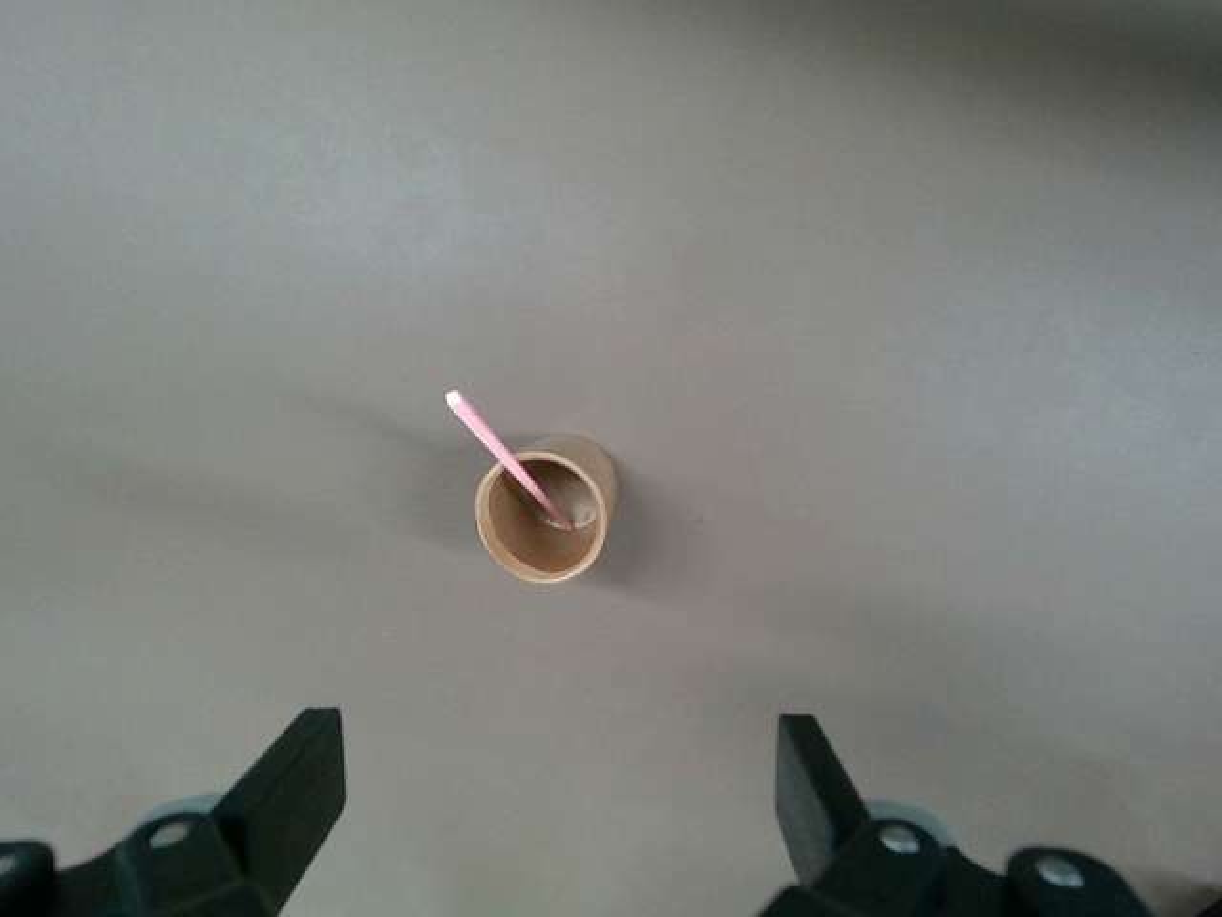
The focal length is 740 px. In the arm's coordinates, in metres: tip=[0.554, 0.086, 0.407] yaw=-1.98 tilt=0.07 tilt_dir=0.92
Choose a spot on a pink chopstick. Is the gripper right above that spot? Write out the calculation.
Pink chopstick: at (461, 405)
Where the gripper would land: (631, 485)
Gap right in the image ≈ -0.078 m
Gap up in the image ≈ 0.067 m
Image right, in the arm's axes = (cos(yaw), sin(yaw)) = (cos(-1.98), sin(-1.98)) = (-0.398, -0.917)
Image up, in the arm's axes = (-sin(yaw), cos(yaw)) = (0.917, -0.398)
Move = gap right × image right + gap up × image up = -0.078 × (-0.398, -0.917) + 0.067 × (0.917, -0.398) = (0.092, 0.045) m
Target = tip + move = (0.554, 0.086) + (0.092, 0.045) = (0.646, 0.131) m
Distance to move = √(0.092² + 0.045²) = 0.102 m
Lined up (within 0.02 m)? 0.102 ≥ 0.02, so no
